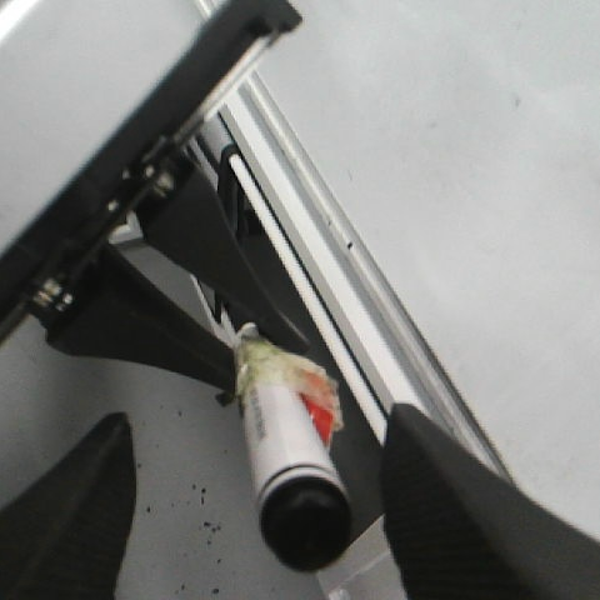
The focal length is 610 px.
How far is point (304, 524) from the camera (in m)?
0.096
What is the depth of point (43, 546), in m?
0.070
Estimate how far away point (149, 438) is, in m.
1.166
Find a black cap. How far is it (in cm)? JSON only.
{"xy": [306, 511], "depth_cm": 9.6}
